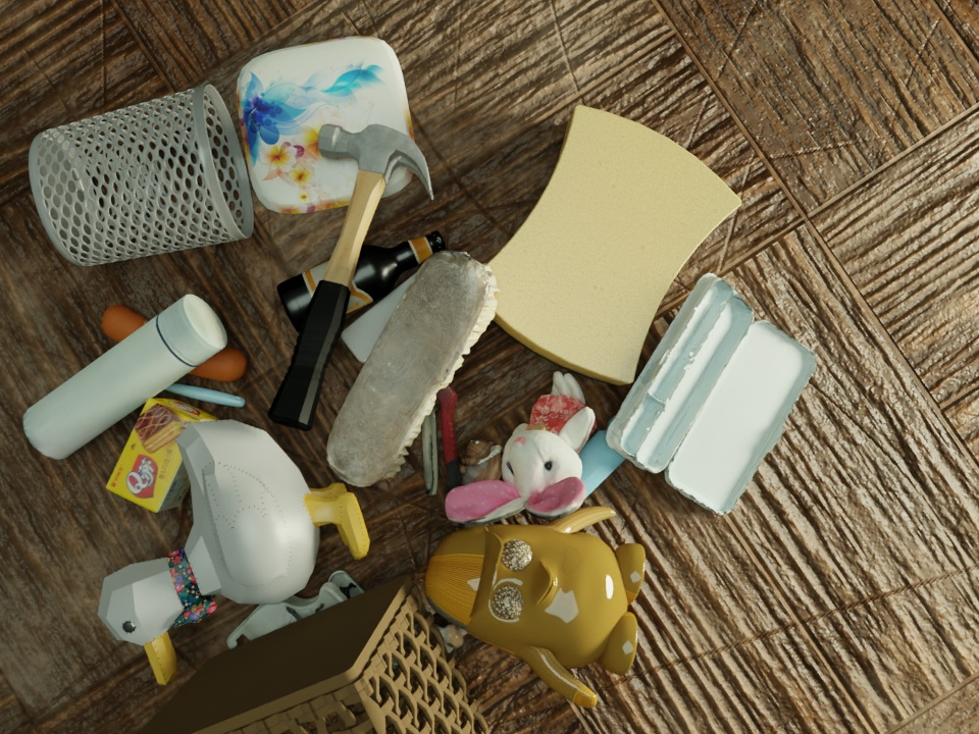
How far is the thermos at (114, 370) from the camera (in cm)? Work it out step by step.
Edges: (29, 443), (217, 313)
True size across the view ≈ 23.5 cm
Size in the image = √((217 - 29)² + (443 - 313)²) = 229 px
Focal length ≈ 940 px
Distance = focal length × true size / size in the image = 940 × 23.5 / 229 = 96.5 cm
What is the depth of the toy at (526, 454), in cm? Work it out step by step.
Edges: (576, 380), (451, 520)
True size across the view ≈ 18.9 cm
Size in the image = √((576 - 451)² + (520 - 380)²) = 188 px
Distance = focal length × true size / size in the image = 940 × 18.9 / 188 = 94.5 cm
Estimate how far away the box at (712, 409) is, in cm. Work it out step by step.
Edges: (732, 287), (624, 458)
True size across the view ≈ 21.1 cm
Size in the image = √((732 - 624)² + (458 - 287)²) = 202 px
Distance = focal length × true size / size in the image = 940 × 21.1 / 202 = 98.2 cm
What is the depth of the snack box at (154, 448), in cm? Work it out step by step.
Edges: (188, 403), (139, 506)
True size across the view ≈ 11.9 cm
Size in the image = √((188 - 139)² + (506 - 403)²) = 114 px
Distance = focal length × true size / size in the image = 940 × 11.9 / 114 = 98.1 cm
